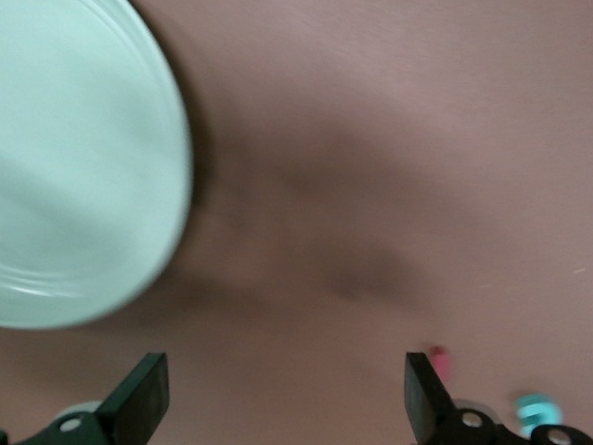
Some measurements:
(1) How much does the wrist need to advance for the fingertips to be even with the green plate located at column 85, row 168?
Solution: 4.9 centimetres
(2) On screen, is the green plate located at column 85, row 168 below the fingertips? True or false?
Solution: false
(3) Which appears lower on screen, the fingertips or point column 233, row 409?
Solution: point column 233, row 409
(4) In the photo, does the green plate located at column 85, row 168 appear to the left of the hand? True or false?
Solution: true
